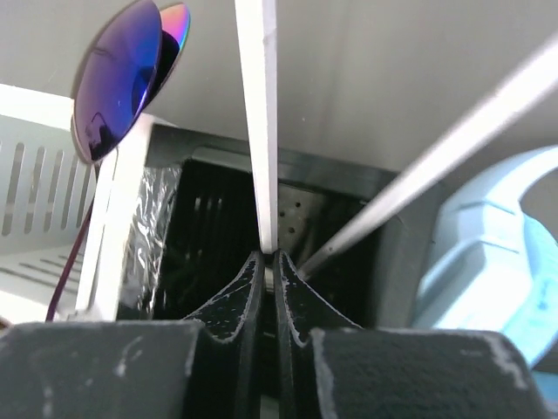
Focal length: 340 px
Tell me which of pixel 301,124 and pixel 37,186 sits nearer to the lens.
A: pixel 301,124 B: pixel 37,186
Answer:
B
40 cm — is pixel 404,46 closer than that to the camera?
A: Yes B: No
Answer:
A
Pixel 404,46 from pixel 462,228, distance?
A: 19.5 cm B: 38.8 cm C: 27.5 cm D: 13.8 cm
Answer:
D
Please verify whether the lens is less than 20 cm from pixel 416,230.
A: Yes B: No
Answer:
A
Pixel 462,228 vs pixel 298,284: is the first one farther from the camera?
A: Yes B: No
Answer:
A
How far do you reckon pixel 301,124 is from pixel 500,43?
A: 9.1 cm B: 13.8 cm C: 6.0 cm
Answer:
B
